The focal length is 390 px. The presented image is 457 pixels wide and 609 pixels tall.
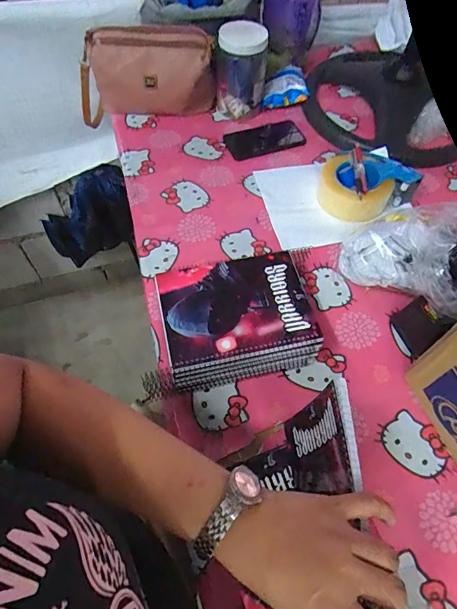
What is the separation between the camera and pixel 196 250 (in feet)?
2.19

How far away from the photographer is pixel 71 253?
3.838 ft

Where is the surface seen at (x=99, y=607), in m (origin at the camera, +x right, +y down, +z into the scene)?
(-0.067, 0.156, 0.200)

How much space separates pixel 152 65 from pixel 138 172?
228mm

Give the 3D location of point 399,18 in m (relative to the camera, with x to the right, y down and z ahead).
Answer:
(0.445, -0.741, 1.007)

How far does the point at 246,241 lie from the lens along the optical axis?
683mm

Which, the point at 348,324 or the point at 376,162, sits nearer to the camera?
the point at 348,324

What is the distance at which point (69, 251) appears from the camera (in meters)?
1.16

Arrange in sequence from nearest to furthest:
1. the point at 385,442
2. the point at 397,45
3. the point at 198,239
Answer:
1. the point at 385,442
2. the point at 198,239
3. the point at 397,45

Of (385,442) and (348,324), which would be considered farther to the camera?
(348,324)

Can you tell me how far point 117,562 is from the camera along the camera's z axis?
227mm

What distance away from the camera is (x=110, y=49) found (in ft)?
2.45

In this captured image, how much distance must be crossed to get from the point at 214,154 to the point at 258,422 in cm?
55.8

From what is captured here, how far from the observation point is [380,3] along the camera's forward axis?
100.4cm

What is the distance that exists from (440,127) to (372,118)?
5.67 inches

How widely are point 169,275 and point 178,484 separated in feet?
1.06

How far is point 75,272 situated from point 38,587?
4.274 ft

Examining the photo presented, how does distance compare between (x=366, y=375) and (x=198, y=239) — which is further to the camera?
(x=198, y=239)

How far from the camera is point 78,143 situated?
102.5cm

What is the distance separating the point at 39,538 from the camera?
7.92 inches

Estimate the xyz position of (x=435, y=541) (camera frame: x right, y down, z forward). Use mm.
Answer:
(238, 272, 446)

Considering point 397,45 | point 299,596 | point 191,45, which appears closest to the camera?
point 299,596

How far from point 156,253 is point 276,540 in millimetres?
489
